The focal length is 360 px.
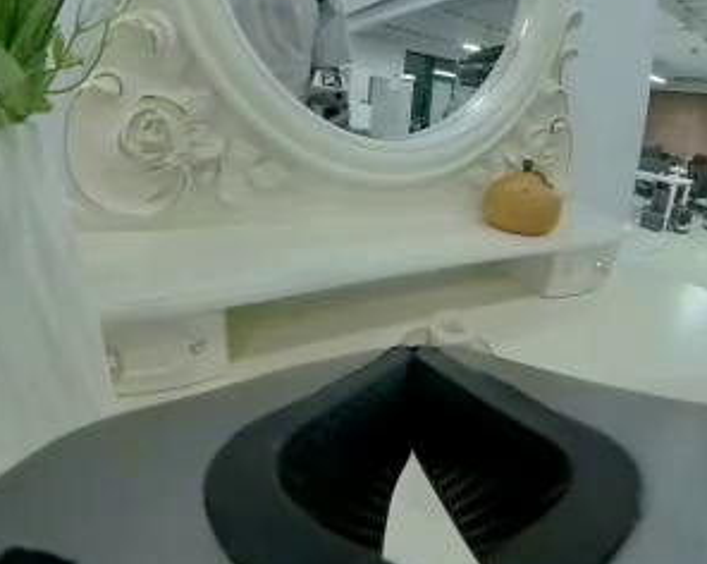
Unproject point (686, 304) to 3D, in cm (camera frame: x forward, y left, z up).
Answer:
(42.1, -48.6, -6.9)

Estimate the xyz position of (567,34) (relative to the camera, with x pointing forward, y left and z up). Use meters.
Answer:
(0.384, -0.314, 0.349)

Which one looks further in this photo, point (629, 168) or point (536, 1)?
point (629, 168)

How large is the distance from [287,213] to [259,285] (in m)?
0.126

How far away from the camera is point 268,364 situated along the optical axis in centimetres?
33.5

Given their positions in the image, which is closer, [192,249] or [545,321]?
[192,249]

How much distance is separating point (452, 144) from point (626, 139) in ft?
1.703

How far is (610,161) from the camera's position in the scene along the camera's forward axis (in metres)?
0.591

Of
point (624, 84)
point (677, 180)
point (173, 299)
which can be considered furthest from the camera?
point (677, 180)

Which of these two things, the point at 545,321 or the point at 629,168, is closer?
the point at 545,321

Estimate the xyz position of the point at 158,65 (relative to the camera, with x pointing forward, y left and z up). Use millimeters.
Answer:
(264, 179, 176)

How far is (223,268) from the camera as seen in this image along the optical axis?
0.957 feet

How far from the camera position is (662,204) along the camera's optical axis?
4152 mm

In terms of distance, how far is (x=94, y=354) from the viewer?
0.193 metres

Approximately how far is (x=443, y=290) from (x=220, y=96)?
0.345m

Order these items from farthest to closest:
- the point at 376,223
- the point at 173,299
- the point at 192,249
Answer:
the point at 376,223 > the point at 192,249 > the point at 173,299

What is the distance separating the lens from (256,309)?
1.310ft

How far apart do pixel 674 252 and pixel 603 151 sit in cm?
429.3

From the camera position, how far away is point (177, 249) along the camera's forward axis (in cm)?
31.0

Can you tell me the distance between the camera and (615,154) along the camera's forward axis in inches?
23.25

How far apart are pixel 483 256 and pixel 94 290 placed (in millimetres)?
341

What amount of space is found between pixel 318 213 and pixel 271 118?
0.116m

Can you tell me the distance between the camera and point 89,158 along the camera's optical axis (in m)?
0.277
